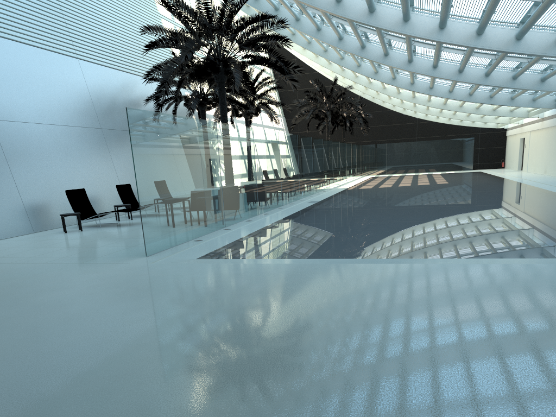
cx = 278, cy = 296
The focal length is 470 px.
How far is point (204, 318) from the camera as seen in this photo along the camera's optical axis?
5090 mm

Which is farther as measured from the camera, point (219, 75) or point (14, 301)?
point (219, 75)

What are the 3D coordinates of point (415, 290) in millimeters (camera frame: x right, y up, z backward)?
(1635, 70, -5647)

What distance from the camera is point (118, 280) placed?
281 inches

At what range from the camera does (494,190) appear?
64.3 feet

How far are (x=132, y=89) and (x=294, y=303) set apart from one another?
18696mm

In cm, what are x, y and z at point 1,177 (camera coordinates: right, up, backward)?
(-774, 332, -1324)

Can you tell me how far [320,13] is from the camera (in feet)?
52.2

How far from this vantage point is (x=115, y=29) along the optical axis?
20.2m

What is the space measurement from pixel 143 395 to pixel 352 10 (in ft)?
42.6

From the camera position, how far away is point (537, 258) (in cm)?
712

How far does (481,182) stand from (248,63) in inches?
626

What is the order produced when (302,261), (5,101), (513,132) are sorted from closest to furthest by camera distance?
1. (302,261)
2. (5,101)
3. (513,132)

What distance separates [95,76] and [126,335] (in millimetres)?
17046

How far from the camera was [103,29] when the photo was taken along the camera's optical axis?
19.3m

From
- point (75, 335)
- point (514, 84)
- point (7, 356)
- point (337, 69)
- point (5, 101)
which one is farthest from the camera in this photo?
point (337, 69)

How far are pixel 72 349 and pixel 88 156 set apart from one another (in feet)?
47.6

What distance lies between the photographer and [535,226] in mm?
10040

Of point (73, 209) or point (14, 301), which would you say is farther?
point (73, 209)

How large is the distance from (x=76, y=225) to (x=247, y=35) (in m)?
7.99

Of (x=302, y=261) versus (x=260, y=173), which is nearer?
(x=302, y=261)

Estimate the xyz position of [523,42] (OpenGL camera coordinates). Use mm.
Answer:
(6213, 6436, -11972)

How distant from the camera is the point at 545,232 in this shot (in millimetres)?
9208
